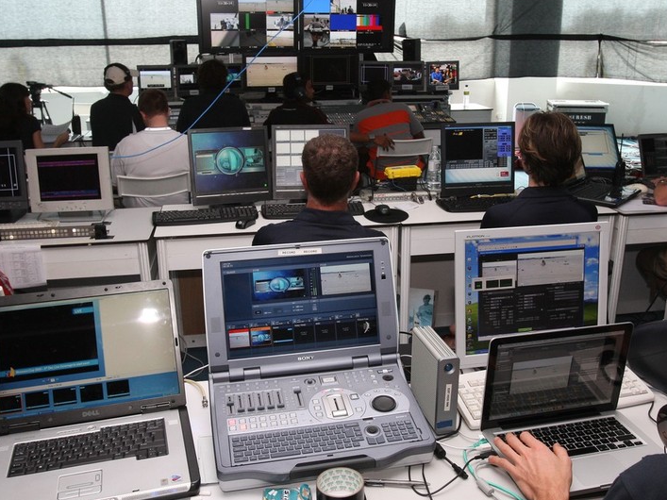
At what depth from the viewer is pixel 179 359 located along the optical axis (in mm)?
1671

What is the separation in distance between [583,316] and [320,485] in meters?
1.01

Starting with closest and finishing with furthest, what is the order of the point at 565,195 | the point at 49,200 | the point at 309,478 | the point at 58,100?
the point at 309,478
the point at 565,195
the point at 49,200
the point at 58,100

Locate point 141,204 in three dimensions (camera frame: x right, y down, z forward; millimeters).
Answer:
(-1216, -293, 3952)

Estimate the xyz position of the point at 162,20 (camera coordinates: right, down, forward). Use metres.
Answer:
(-2.16, -2.91, 7.81)

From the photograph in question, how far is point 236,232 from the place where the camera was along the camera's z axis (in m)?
3.39

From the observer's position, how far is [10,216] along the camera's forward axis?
141 inches

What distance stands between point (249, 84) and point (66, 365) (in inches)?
198

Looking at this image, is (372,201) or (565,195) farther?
(372,201)

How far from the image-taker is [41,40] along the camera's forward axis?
766cm

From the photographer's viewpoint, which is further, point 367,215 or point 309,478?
point 367,215

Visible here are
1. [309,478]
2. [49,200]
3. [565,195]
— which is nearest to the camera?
[309,478]

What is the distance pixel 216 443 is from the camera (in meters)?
1.48

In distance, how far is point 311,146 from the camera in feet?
7.50

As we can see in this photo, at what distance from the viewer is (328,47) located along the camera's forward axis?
20.7ft

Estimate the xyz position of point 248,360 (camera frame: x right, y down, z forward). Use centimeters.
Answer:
(-23, 31, 171)

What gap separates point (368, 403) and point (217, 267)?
21.4 inches

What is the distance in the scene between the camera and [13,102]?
15.2ft

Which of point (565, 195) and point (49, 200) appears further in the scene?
point (49, 200)

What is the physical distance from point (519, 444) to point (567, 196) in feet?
3.96

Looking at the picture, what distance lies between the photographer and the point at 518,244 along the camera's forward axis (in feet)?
5.92

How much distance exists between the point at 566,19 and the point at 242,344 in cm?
845

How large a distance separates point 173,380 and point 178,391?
33 mm
